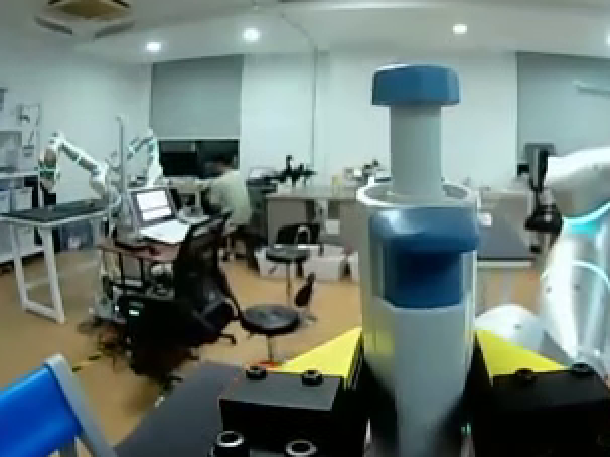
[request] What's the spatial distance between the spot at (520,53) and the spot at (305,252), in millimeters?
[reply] ~3847mm
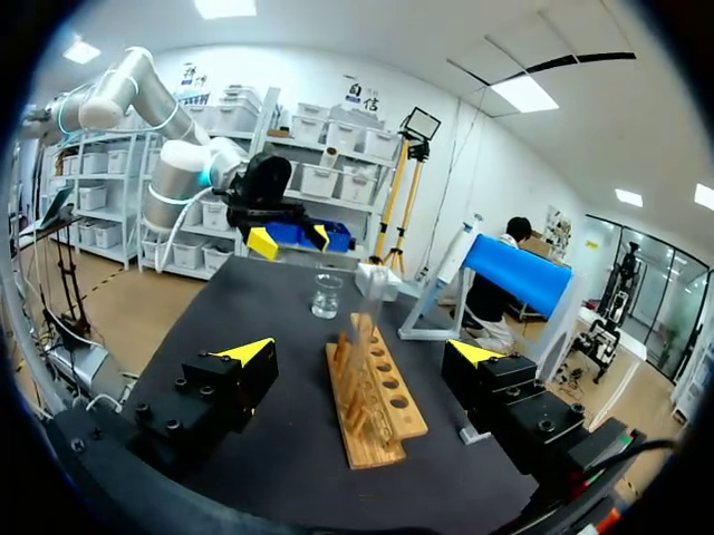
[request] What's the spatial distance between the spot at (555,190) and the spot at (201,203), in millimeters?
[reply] ~5237mm
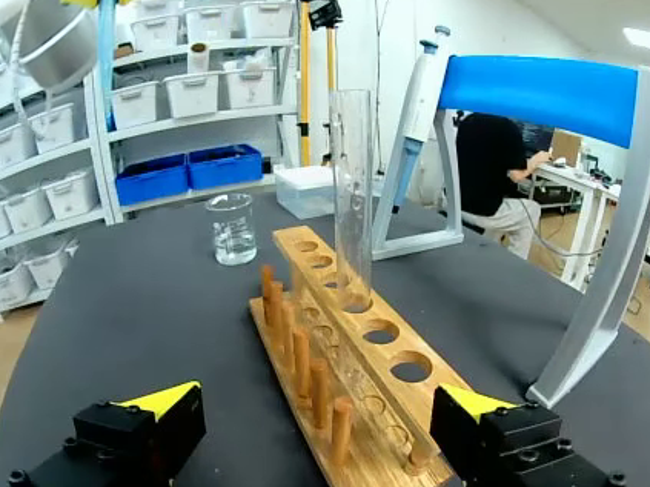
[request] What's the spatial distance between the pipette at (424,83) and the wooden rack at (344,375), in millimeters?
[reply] ~299mm
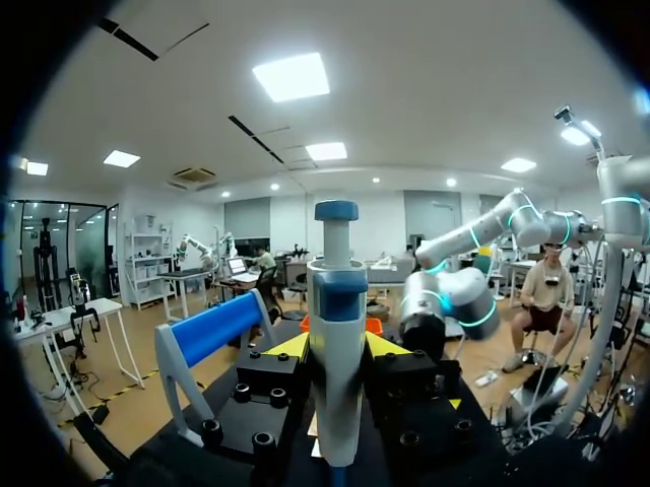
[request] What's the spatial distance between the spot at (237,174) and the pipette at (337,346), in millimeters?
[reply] ~4588mm
